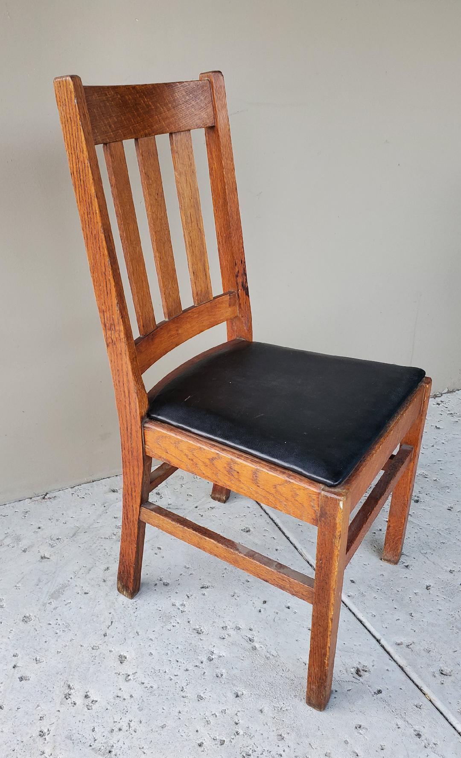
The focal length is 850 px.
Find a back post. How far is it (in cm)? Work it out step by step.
Position in the image: (112, 322)
Edge pixels: (74, 76), (138, 587)
Span in pixels = √((138 - 74)² + (587 - 76)²) = 515 px
Real span ≈ 91.5 cm
Distance from the camera = focal length · real span / span in pixels = 850 · 91.5 / 515 = 151.0 cm
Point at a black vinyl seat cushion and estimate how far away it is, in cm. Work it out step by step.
Position in the image: (286, 406)
Edge pixels: (156, 396), (395, 410)
Span in pixels = √((395 - 156)² + (410 - 396)²) = 239 px
Real span ≈ 43.7 cm
Distance from the camera = focal length · real span / span in pixels = 850 · 43.7 / 239 = 155.4 cm
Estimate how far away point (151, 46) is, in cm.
184.8
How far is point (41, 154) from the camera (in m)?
1.821
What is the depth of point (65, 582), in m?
1.845
